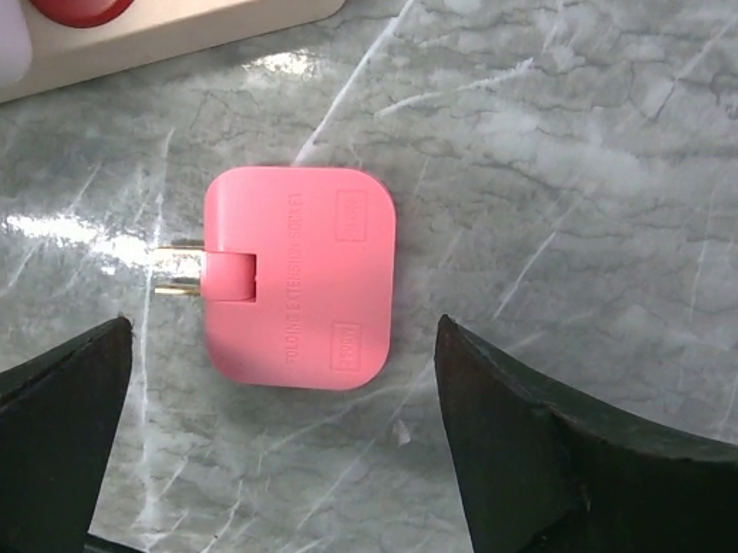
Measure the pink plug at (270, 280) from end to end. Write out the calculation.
True size: about 6.4 cm
Edge pixels: (266, 384), (276, 167)
Size in pixels = sqrt((276 - 266)^2 + (384 - 167)^2) = 217 px
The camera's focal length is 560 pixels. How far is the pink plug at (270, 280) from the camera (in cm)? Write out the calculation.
Depth = focal length * true size / size in pixels = 560 * 6.4 / 217 = 16.5 cm
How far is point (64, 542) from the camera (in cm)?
11.1
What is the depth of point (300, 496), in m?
0.190
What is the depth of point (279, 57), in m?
0.168
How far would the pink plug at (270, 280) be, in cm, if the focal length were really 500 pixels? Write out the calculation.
Depth = focal length * true size / size in pixels = 500 * 6.4 / 217 = 14.7 cm
